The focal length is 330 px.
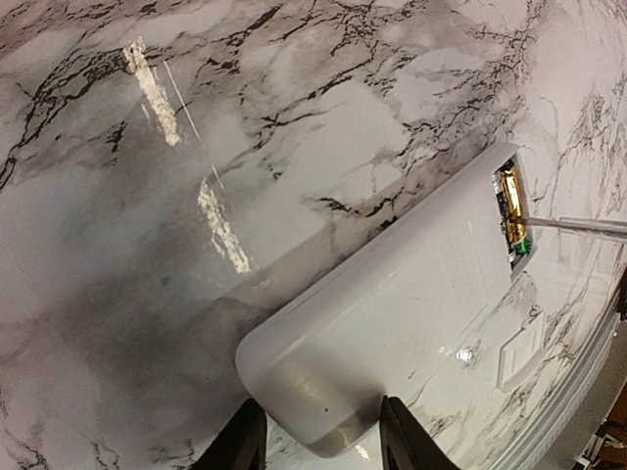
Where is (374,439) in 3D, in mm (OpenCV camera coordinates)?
(24, 86, 125)

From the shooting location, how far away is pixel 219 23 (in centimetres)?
7.4

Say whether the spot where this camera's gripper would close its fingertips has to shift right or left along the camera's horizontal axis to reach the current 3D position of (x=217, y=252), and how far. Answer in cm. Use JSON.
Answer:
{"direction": "left", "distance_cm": 2.8}

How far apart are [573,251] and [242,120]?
0.227m

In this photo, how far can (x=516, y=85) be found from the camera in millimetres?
131

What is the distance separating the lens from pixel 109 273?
0.239ft

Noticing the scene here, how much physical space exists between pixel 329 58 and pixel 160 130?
0.174 ft

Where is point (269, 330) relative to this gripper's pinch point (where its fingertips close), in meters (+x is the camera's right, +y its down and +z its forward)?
(-0.014, -0.030, -0.010)

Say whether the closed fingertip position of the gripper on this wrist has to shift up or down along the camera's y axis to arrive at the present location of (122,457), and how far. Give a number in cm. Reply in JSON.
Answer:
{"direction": "down", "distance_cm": 1.8}

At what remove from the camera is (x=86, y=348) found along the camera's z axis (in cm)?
7.2

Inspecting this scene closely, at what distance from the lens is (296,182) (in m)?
0.092

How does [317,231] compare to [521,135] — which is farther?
[521,135]

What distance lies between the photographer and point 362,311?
0.085 metres

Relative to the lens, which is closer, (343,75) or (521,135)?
(343,75)

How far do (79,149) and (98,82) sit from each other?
1.7cm

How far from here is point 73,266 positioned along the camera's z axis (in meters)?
0.068

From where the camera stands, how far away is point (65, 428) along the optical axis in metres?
0.070

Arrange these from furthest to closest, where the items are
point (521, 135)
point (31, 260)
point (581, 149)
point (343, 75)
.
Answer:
1. point (581, 149)
2. point (521, 135)
3. point (343, 75)
4. point (31, 260)

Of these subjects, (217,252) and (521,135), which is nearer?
(217,252)

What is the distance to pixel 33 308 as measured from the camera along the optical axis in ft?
0.210

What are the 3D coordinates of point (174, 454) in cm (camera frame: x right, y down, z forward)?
(-4.8, 7.1, 8.7)

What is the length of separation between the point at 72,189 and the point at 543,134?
20.6cm

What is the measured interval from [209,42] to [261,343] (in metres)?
0.080

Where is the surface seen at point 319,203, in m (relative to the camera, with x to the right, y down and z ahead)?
(0.000, -0.011, 0.096)

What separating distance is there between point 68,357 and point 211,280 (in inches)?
1.92

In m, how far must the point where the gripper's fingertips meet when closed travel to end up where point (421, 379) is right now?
0.034

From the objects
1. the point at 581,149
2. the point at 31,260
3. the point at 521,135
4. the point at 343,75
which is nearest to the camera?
the point at 31,260
